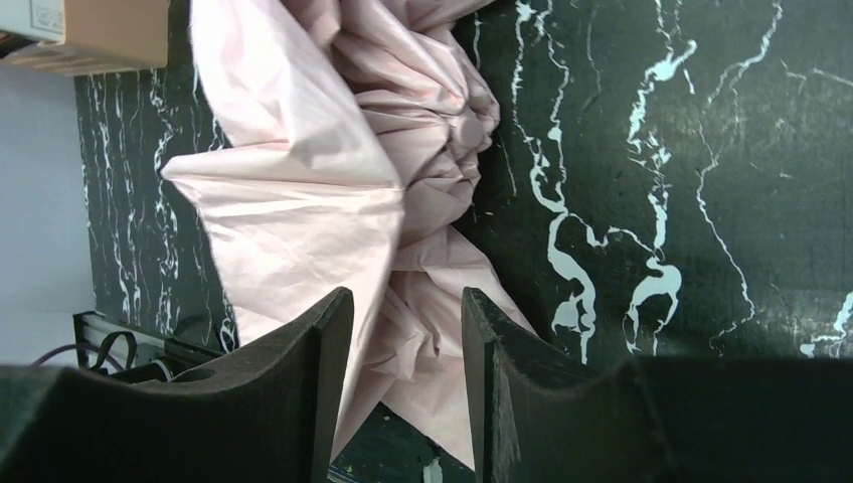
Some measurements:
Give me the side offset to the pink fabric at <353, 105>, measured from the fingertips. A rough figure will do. 20mm to the left
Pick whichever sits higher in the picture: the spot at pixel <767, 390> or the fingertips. the fingertips
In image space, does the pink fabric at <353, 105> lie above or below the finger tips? above
